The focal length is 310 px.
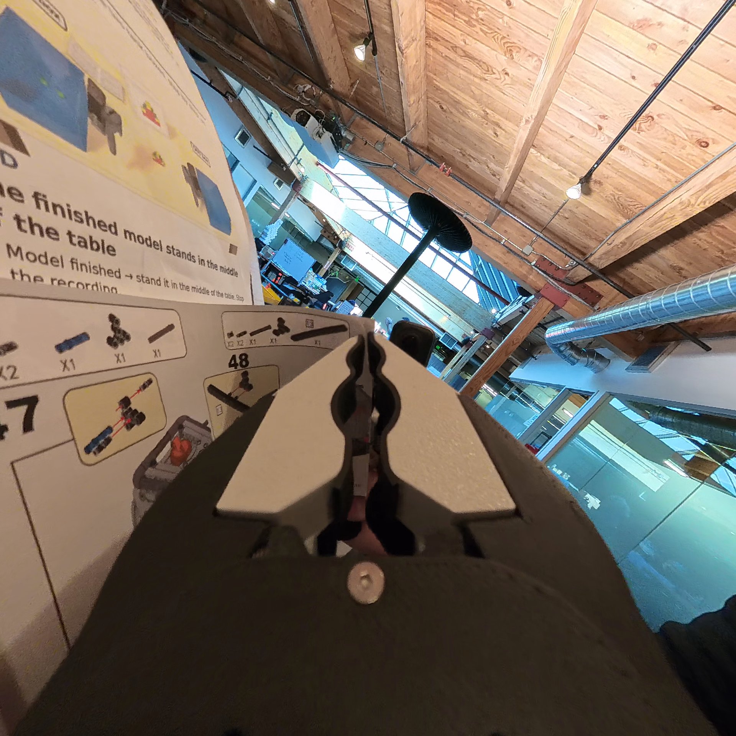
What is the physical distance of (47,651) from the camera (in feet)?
0.199

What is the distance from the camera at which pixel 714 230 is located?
237.1 centimetres

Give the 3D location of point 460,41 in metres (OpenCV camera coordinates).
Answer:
(0.747, -2.620, 2.482)

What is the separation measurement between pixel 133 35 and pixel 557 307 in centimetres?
469.4

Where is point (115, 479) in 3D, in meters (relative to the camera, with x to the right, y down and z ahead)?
(-0.067, 0.029, 0.081)

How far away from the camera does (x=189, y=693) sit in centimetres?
3.9

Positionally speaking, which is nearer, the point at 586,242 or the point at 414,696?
the point at 414,696

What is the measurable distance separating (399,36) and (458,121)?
41.78 inches

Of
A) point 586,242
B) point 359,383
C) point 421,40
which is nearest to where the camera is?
point 359,383

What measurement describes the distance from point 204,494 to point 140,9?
0.720 ft

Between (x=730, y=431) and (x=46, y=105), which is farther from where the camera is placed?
(x=730, y=431)

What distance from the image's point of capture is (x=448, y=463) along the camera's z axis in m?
0.073

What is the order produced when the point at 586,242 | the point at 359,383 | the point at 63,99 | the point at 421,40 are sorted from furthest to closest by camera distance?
the point at 586,242 → the point at 421,40 → the point at 359,383 → the point at 63,99

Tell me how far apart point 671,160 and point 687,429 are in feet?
8.234

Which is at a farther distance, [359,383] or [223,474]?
[359,383]

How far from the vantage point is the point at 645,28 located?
168.5 centimetres

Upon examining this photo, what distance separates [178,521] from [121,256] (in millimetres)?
86

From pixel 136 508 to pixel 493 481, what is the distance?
3.76 inches

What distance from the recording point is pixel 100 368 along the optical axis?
0.083m

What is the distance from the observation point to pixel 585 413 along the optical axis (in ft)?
12.709

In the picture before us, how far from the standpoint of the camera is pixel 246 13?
3740 mm

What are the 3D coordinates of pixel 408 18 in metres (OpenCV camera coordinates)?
(0.312, -2.695, 2.379)

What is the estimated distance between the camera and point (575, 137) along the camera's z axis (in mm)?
2497
